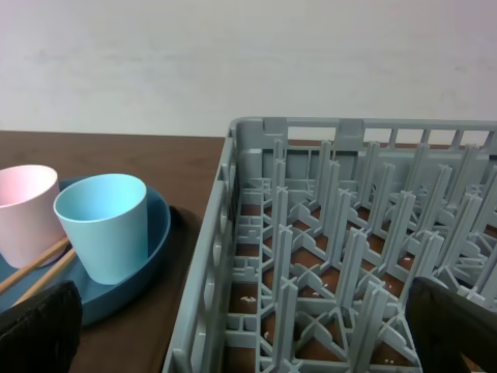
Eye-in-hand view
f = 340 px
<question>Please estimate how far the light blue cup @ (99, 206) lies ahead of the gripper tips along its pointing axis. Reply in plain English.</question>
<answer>The light blue cup @ (99, 206) lies ahead of the gripper tips, along the gripper axis, by 206 mm.</answer>
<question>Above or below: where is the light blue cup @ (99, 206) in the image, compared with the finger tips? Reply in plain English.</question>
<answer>In the image, the light blue cup @ (99, 206) is above the finger tips.</answer>
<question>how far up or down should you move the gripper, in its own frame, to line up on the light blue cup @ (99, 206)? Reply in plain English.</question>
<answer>The gripper's vertical error to the light blue cup @ (99, 206), expressed in its own frame, is 79 mm down.</answer>
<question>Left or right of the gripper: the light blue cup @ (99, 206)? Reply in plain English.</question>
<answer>To line up with the light blue cup @ (99, 206), the gripper must shift left.</answer>
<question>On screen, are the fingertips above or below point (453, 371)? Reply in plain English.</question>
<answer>In the photo, the fingertips are above point (453, 371).</answer>
